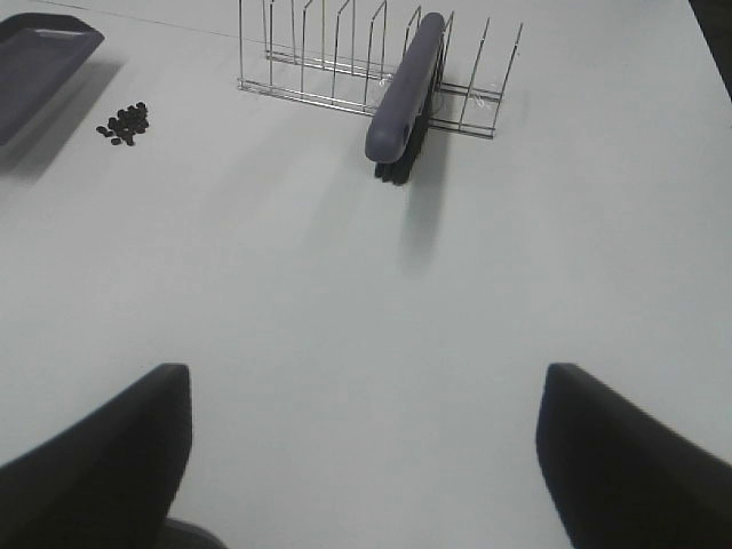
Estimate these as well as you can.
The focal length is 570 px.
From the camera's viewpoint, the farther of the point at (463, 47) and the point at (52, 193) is the point at (463, 47).
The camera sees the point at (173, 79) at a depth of 0.661 metres.
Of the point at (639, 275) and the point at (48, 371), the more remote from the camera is the point at (639, 275).
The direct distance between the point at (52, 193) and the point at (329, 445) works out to 0.345 metres.
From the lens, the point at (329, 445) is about 0.378 metres away.
